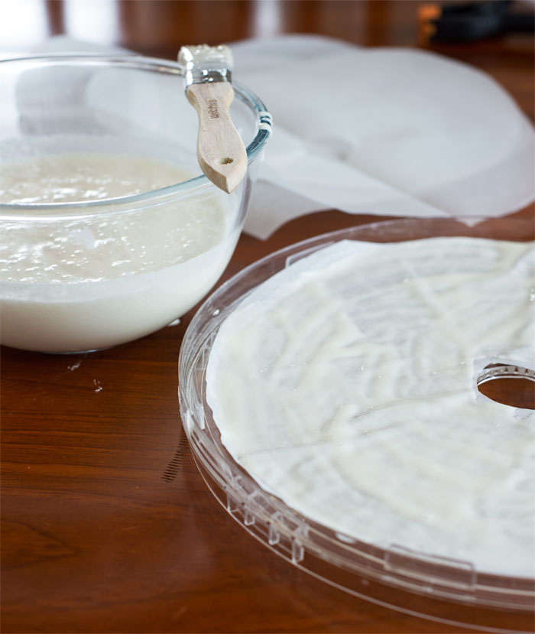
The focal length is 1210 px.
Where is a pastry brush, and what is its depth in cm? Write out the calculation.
Location: (213, 113)
Endpoints: (201, 44), (228, 193)
Span in the image = √((228 − 201)² + (193 − 44)²) = 151 px
Actual span ≈ 11.2 cm
Depth = focal length × actual span ÷ span in the image = 1210 × 11.2 ÷ 151 = 89.7 cm
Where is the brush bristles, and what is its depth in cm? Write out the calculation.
Location: (205, 56)
Endpoints: (178, 56), (231, 57)
Span in the image = √((231 − 178)² + (57 − 56)²) = 53 px
Actual span ≈ 4.3 cm
Depth = focal length × actual span ÷ span in the image = 1210 × 4.3 ÷ 53 = 98.2 cm
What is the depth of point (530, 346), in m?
0.917
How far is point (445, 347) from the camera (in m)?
0.909
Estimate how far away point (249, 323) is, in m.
0.921
